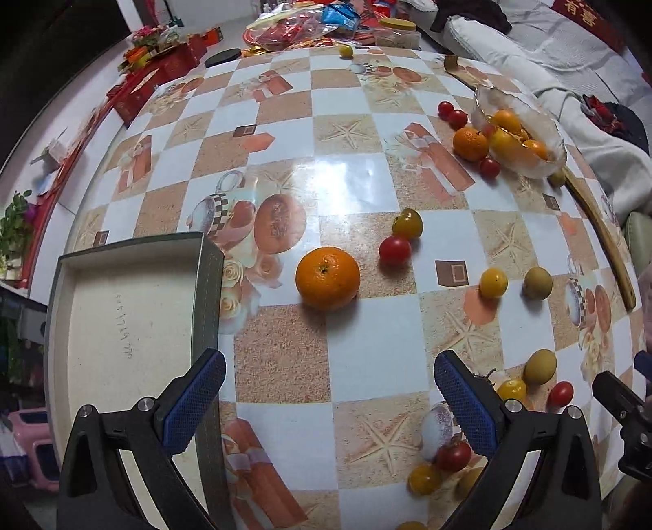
Compute the norm of the vector from pixel (x=374, y=420) to pixel (x=216, y=283). Answer in mm. Just the number.
139
Estimate the true distance between pixel (x=417, y=456) and pixel (x=217, y=431). Answer in mm. Just the number.
133
Pick the nearer of pixel (x=209, y=390) and pixel (x=417, y=456).
pixel (x=209, y=390)
Please estimate how far pixel (x=261, y=453) lies from pixel (x=209, y=390). Answer in mm. Just the number.
82
Which lies at the greater depth: pixel (x=228, y=241) or pixel (x=261, y=453)?
pixel (x=228, y=241)
